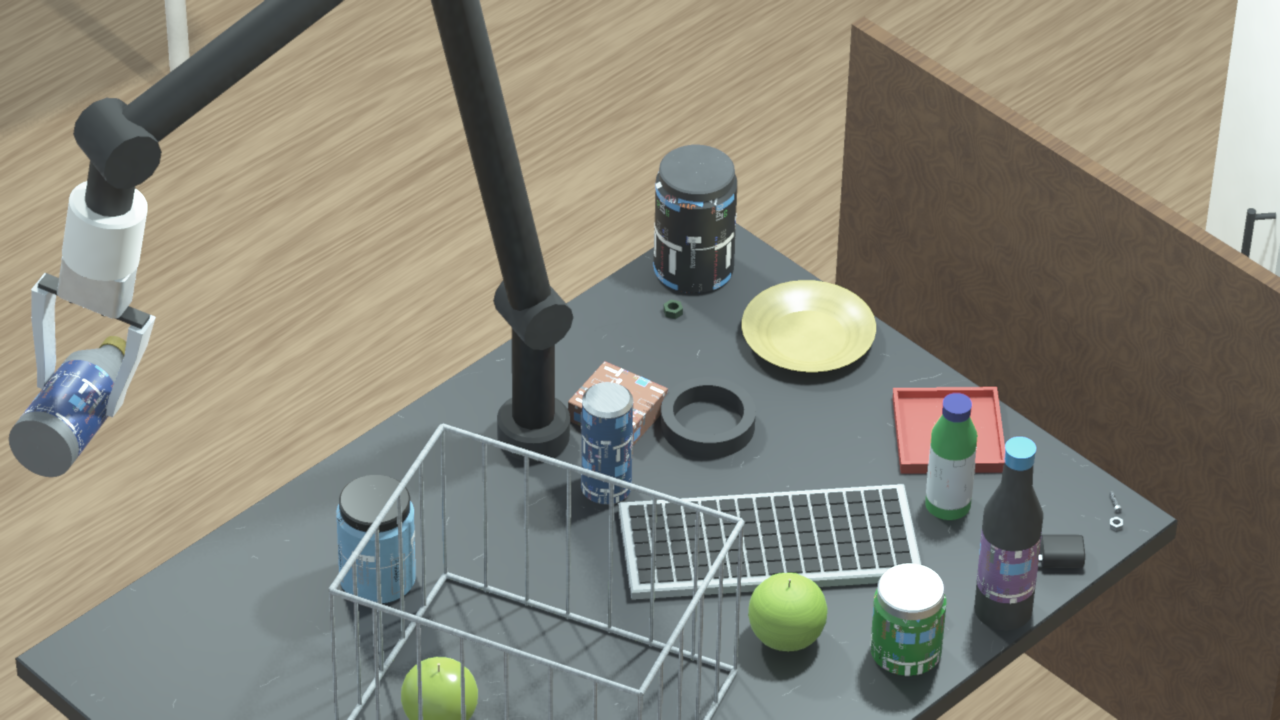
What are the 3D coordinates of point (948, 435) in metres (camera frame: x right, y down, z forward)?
(0.317, 0.078, 4.414)

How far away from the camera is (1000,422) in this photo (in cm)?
457.5

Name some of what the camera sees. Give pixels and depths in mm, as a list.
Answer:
- jar (908, 620): 4270 mm
- nut (673, 313): 4700 mm

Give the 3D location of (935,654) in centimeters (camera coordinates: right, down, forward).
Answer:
(29.7, 29.6, 431.6)

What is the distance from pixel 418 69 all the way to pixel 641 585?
5.853 ft

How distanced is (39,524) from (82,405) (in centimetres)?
128.9

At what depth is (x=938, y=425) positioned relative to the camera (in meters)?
4.42

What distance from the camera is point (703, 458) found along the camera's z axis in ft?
14.92

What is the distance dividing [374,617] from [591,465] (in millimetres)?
436

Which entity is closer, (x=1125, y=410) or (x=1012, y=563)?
(x=1012, y=563)

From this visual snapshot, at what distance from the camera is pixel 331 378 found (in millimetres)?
5568

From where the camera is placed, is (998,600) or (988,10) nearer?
(998,600)

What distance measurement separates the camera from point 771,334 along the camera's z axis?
4685 millimetres

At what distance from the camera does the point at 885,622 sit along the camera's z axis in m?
4.28

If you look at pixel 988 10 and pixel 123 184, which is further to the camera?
pixel 988 10

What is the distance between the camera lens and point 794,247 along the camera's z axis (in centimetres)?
576.8

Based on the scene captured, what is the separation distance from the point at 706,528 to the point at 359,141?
1605mm

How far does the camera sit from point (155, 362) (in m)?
5.58
